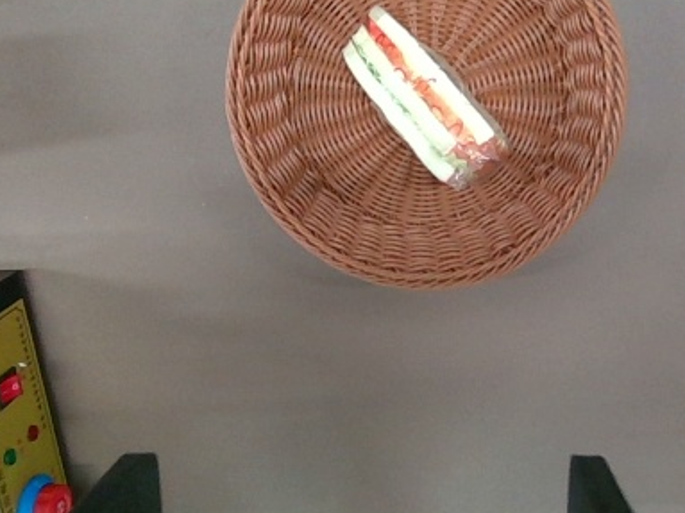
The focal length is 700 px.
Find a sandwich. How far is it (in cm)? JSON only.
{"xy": [422, 95], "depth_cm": 46.6}
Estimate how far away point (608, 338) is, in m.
0.624
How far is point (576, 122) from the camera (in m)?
0.537
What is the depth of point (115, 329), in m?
0.626
